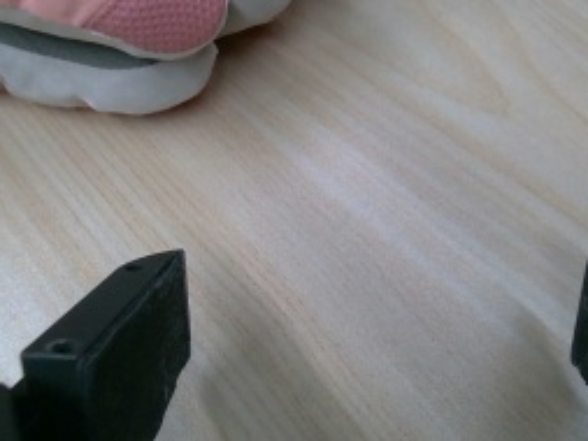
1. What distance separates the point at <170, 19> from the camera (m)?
Approximately 0.110 m.
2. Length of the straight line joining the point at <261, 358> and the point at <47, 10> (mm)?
Approximately 84 mm.
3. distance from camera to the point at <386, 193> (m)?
Approximately 0.125 m.
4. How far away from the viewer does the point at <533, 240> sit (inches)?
Approximately 4.6 in.
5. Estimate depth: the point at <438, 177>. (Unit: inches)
Approximately 4.9 in.
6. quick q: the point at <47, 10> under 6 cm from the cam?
Nope.
